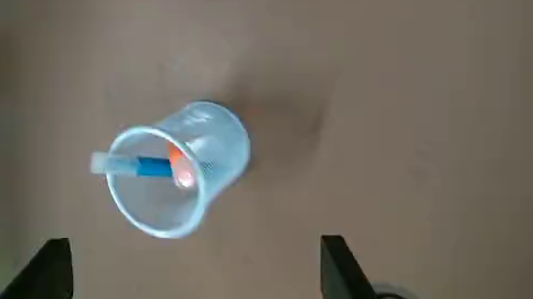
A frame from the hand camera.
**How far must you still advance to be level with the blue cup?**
18.2 cm

